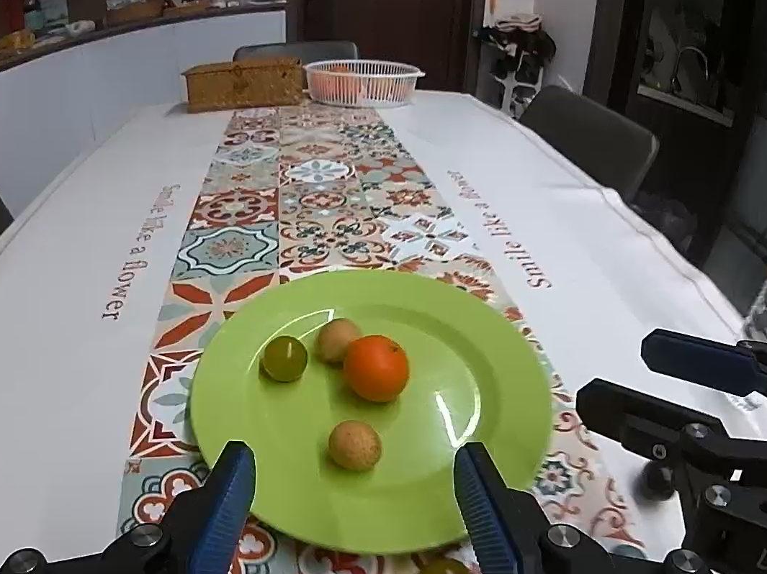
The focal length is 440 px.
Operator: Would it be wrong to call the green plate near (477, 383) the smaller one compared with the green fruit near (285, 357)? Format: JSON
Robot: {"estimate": "yes"}
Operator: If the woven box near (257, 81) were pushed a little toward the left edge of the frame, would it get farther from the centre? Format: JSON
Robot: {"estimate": "yes"}
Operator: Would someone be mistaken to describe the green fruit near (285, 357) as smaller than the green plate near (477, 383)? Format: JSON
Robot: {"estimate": "no"}
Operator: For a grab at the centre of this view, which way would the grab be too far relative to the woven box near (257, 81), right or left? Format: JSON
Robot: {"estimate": "right"}
